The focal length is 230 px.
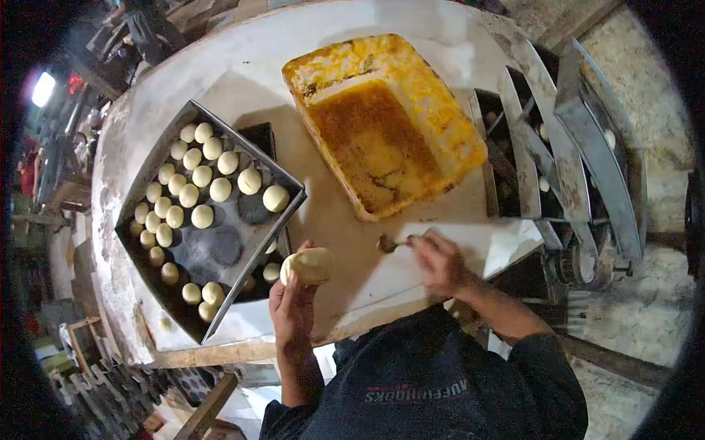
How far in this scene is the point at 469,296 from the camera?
1.067 ft

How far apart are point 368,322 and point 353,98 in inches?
22.36

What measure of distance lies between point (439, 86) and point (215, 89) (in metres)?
0.678

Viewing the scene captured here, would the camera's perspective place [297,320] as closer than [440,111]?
Yes

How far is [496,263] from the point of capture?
21.79 inches

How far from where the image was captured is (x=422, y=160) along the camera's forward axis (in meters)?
0.539

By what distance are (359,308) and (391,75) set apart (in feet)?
1.970

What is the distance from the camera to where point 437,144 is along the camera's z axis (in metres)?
0.498

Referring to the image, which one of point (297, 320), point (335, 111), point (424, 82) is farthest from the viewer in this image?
point (335, 111)

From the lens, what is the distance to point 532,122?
1.199 ft

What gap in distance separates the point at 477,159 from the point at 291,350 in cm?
49.0

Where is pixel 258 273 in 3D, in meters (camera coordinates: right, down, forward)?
(-0.223, 0.111, 0.469)

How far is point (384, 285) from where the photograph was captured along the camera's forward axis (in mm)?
513

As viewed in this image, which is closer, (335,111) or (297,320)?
(297,320)

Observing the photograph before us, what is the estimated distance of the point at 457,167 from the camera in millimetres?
465

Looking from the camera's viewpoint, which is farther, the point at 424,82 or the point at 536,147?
the point at 424,82

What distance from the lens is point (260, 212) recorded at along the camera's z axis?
0.445 metres

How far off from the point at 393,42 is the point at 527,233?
63.0 centimetres

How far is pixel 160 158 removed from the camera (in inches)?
15.74

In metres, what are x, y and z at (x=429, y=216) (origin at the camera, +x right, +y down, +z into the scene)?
(0.179, -0.020, 0.545)

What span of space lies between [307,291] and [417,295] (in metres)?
0.312

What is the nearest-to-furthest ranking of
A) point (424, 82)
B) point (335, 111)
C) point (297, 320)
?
point (297, 320)
point (424, 82)
point (335, 111)

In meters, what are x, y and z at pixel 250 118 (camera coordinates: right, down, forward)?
(-0.280, -0.276, 0.495)
